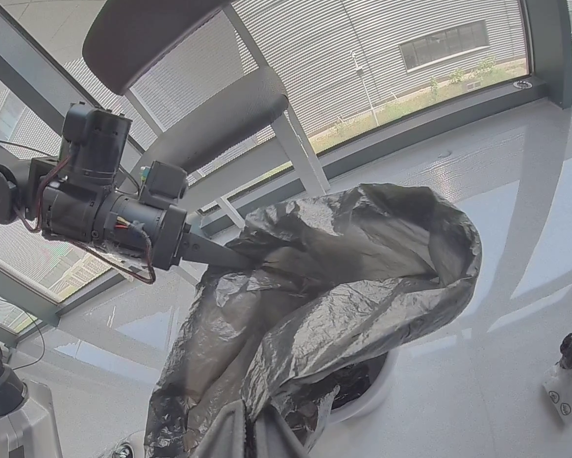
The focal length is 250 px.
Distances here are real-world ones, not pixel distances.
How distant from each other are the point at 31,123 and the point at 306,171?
0.991 meters

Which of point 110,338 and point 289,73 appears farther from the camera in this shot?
point 110,338

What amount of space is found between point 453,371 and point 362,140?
714 millimetres

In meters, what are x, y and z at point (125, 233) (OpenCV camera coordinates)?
(-0.133, 0.001, 0.186)

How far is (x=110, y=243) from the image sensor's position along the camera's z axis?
186 mm

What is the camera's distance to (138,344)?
778 millimetres

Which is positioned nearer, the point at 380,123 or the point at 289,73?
the point at 289,73

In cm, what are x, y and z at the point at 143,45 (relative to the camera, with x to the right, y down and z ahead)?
(-31.5, -45.7, 48.9)

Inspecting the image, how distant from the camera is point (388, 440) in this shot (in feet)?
1.131

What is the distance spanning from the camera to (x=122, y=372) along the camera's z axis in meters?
0.717

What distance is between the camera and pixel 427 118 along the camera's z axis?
77.9 centimetres

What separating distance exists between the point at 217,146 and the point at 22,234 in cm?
147.7

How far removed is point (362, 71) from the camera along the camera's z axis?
745mm

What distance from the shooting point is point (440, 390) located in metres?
0.368

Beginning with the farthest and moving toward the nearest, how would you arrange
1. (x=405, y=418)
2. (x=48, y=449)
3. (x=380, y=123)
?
(x=380, y=123) > (x=405, y=418) > (x=48, y=449)

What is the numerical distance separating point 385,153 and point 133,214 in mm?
818

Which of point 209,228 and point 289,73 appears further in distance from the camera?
point 209,228

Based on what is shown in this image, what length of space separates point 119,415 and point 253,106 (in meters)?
0.973

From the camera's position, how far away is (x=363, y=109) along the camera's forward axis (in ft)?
2.715

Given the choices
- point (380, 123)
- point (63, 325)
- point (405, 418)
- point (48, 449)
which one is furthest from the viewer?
point (63, 325)

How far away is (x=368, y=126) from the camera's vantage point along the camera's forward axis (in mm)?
866

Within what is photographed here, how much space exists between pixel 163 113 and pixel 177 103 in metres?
0.057

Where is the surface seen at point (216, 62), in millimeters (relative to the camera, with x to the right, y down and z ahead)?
(-175, -469, 636)
